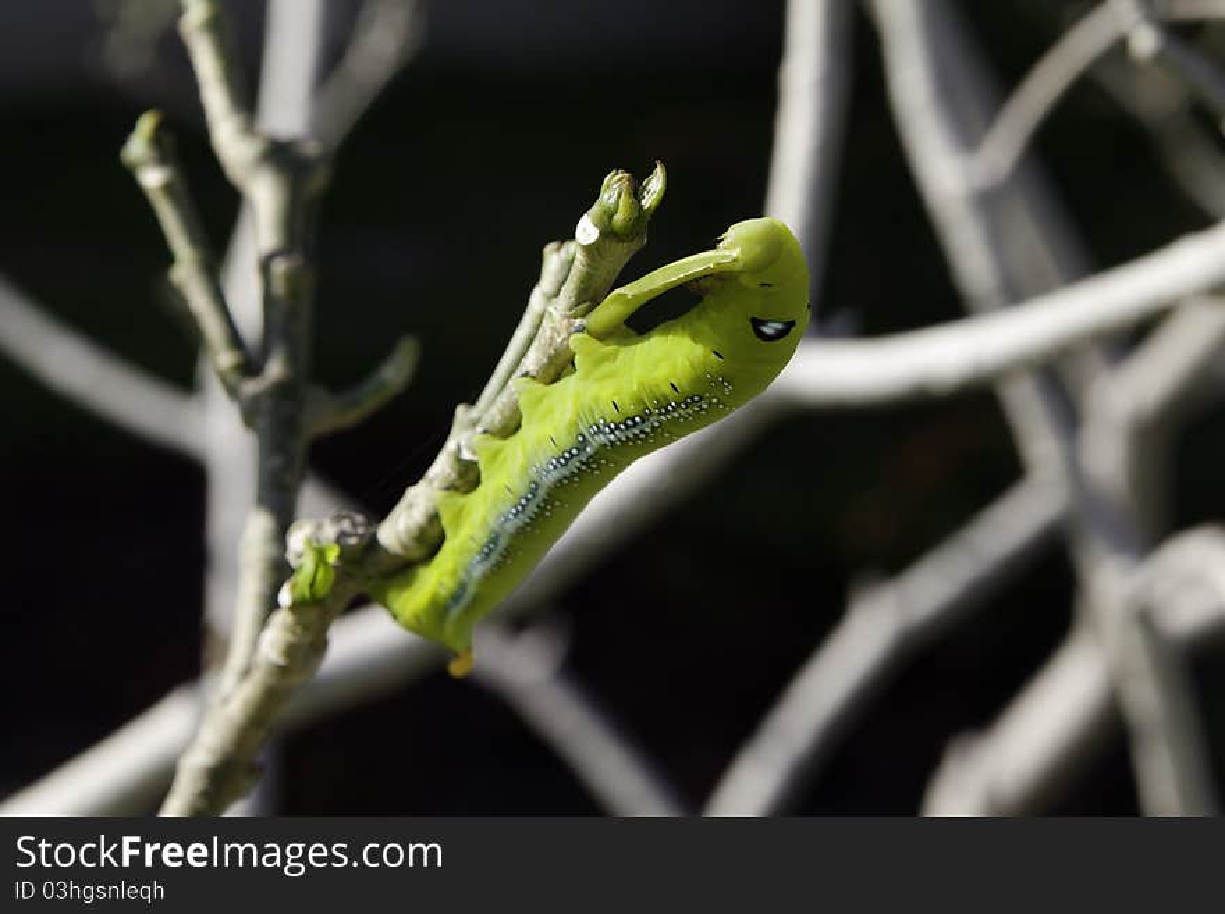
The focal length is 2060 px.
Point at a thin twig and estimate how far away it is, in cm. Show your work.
Position in the image: (369, 557)
Edges: (174, 813), (659, 173)
Apparent size = √((659 - 174)² + (813 - 173)²) = 803 px
Physical size ≈ 8.8 cm
Distance = focal length · physical size / apparent size = 2060 · 8.8 / 803 = 22.6 cm
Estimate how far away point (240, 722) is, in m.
0.236
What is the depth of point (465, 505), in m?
0.237
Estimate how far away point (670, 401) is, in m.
0.234
